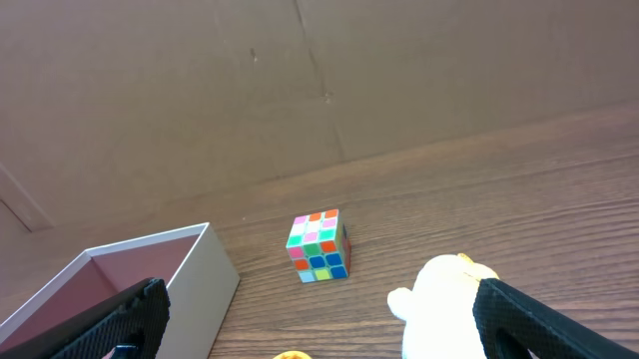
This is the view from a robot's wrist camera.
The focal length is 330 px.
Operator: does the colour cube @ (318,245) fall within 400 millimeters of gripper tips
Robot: Yes
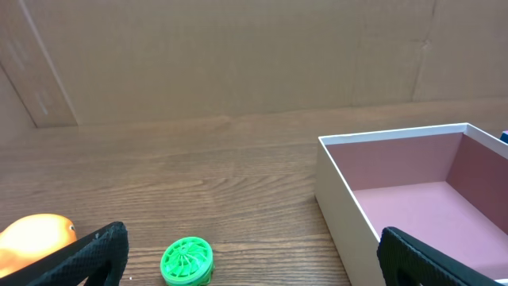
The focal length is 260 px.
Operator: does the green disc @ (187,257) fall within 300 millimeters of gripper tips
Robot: Yes
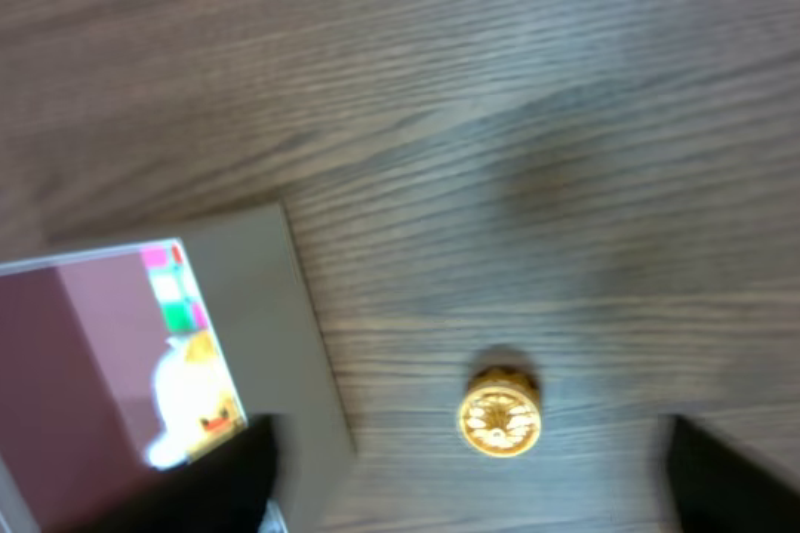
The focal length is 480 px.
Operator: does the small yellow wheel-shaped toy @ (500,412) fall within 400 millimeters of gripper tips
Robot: Yes
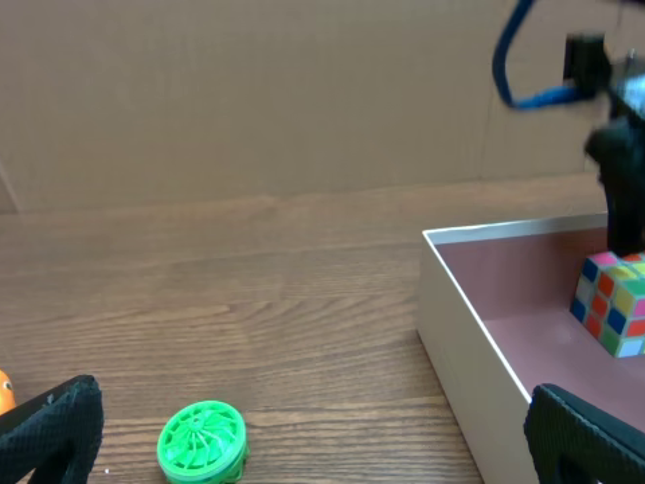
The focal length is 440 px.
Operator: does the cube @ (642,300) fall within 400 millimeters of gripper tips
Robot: Yes
